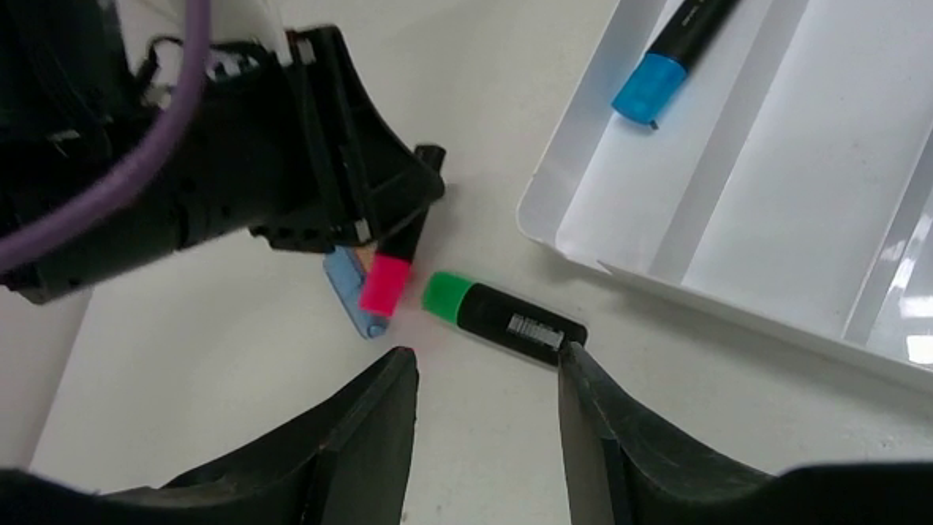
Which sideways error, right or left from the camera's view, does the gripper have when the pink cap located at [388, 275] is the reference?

right

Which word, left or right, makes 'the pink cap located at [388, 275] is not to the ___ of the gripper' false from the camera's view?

left

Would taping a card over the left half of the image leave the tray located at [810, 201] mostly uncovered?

yes

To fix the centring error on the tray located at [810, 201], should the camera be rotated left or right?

right

